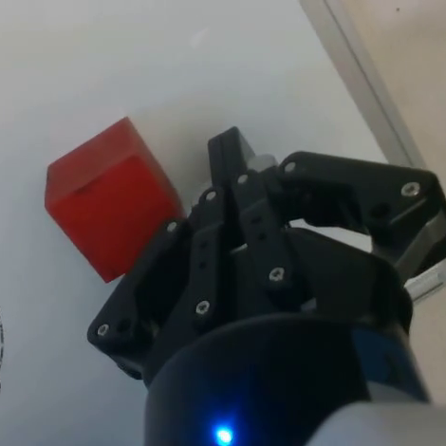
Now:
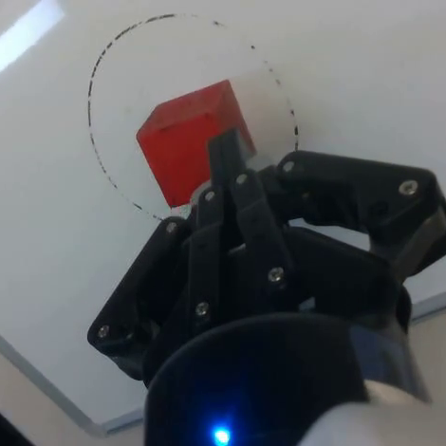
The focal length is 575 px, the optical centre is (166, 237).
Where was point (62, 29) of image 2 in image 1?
out of view
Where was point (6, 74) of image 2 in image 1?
out of view
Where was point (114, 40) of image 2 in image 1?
out of view
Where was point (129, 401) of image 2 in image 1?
out of view
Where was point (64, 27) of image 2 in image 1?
out of view
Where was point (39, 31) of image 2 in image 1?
out of view
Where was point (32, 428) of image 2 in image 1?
out of view
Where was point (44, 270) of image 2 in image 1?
out of view
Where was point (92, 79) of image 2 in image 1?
out of view
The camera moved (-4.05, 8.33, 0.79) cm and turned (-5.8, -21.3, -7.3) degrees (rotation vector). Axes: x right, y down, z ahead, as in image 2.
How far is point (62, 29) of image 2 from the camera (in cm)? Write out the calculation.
In image 1: out of view, so can't triangulate
Depth: about 34.9 cm
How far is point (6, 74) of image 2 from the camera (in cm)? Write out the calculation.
In image 1: out of view, so can't triangulate
Depth: about 37.8 cm
